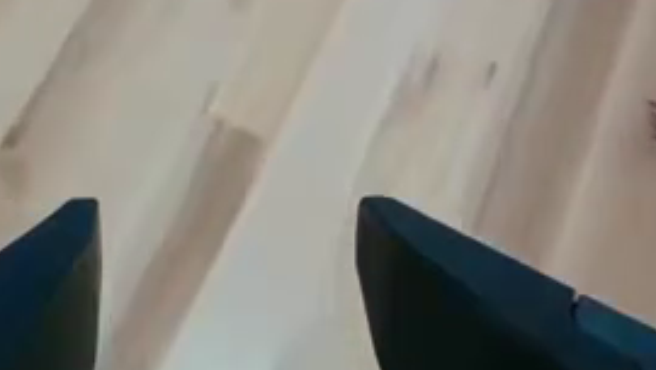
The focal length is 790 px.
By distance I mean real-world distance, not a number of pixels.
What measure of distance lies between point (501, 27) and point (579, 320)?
0.348m

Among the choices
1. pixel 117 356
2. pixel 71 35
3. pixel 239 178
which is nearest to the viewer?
pixel 117 356

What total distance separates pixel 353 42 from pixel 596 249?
145 mm

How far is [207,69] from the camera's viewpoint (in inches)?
16.01

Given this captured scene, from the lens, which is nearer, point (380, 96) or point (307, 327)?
point (307, 327)

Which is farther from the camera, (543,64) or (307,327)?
(543,64)

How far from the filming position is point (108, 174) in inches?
15.21

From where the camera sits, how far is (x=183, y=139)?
39.2 cm

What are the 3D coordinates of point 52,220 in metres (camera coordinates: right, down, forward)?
(-0.034, 0.005, 0.094)

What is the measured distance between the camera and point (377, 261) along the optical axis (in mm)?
104

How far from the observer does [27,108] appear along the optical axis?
0.402 m

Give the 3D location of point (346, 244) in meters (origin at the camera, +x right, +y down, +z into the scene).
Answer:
(0.006, 0.026, 0.371)

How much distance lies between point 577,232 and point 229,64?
178 mm

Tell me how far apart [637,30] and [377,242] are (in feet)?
1.120

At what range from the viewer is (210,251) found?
0.370 m

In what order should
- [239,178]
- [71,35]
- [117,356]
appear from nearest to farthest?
[117,356] → [239,178] → [71,35]

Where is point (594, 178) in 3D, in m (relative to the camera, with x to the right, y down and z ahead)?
(0.113, -0.004, 0.379)

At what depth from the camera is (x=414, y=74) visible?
40.1cm

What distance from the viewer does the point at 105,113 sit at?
399mm

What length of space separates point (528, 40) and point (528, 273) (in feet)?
1.099

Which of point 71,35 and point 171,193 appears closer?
point 171,193

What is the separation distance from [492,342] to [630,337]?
1.1 centimetres

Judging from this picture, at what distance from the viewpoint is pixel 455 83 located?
1.305 feet
